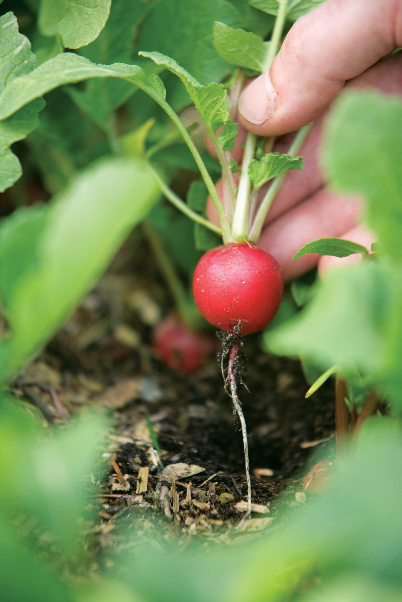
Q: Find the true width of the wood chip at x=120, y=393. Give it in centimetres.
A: 0.9 cm
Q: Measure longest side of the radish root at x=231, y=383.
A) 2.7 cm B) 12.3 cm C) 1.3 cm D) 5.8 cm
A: D
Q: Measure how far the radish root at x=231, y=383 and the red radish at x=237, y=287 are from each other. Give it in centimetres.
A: 3.0 cm
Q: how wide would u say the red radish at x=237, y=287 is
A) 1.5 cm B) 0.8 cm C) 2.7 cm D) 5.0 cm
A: C
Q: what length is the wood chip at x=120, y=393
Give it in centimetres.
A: 2.0 cm
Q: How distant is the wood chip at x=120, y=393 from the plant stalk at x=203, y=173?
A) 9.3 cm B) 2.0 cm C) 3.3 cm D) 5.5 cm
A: A
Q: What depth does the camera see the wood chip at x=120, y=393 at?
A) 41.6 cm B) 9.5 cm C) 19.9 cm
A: C
